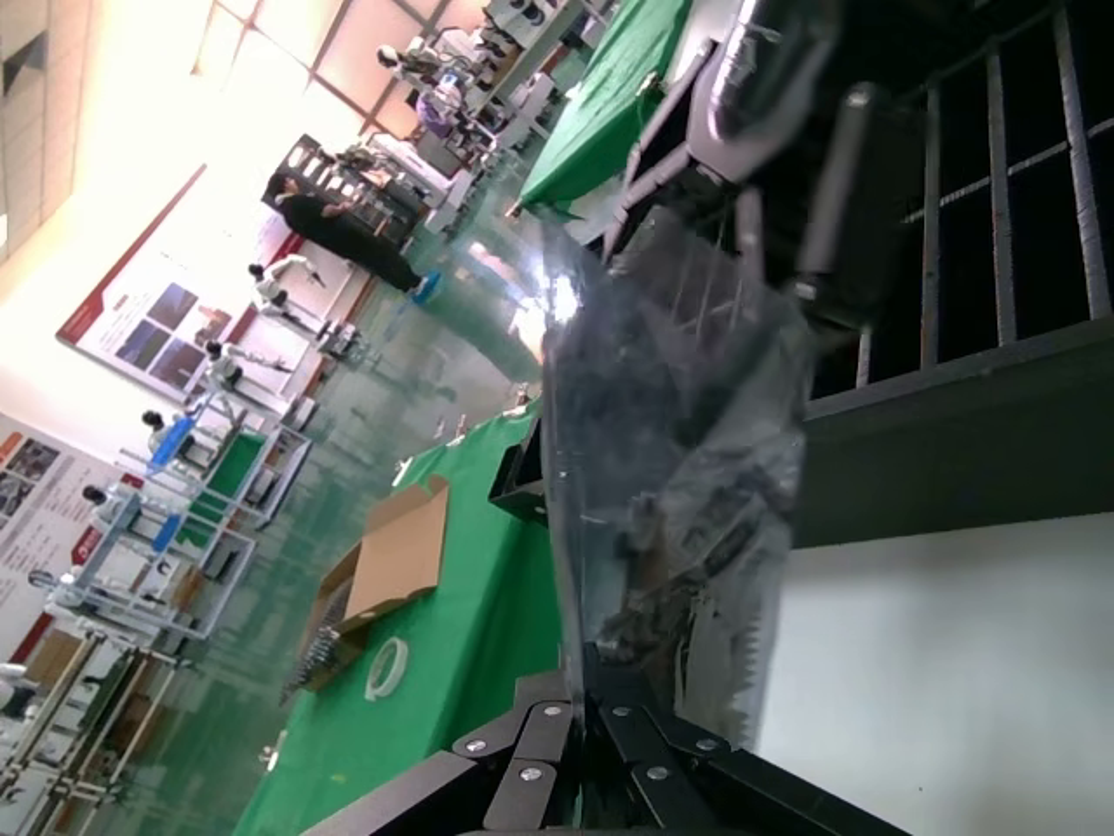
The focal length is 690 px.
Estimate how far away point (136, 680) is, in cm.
551.7
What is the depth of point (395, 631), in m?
1.08
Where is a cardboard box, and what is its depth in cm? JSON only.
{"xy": [392, 566], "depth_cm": 114.5}
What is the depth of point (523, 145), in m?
6.05
